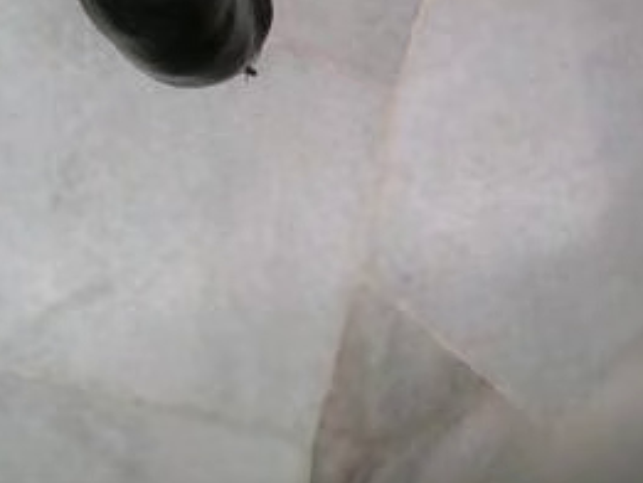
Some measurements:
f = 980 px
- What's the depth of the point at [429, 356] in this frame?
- 68.8 cm.
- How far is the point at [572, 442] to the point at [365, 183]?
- 23.8 cm.
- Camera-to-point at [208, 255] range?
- 68.2 cm.
